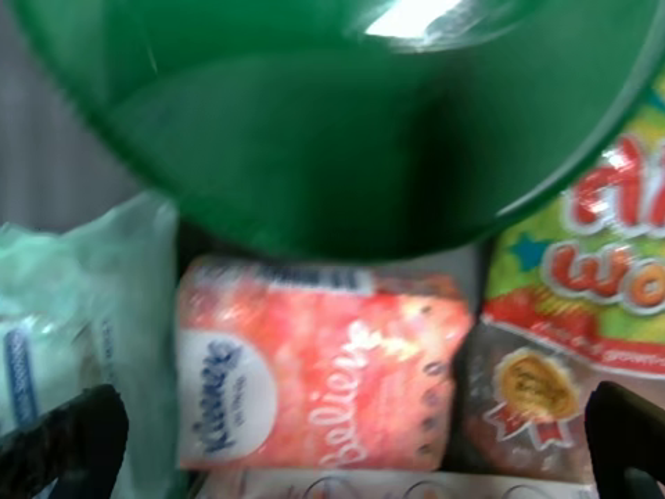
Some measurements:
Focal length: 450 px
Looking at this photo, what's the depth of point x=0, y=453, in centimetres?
6.8 centimetres

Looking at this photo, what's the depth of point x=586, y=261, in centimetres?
11.1 centimetres

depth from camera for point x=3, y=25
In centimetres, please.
11.5 centimetres

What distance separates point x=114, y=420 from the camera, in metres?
0.092 metres

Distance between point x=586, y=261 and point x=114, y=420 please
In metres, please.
0.115 metres

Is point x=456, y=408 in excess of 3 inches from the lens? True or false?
true

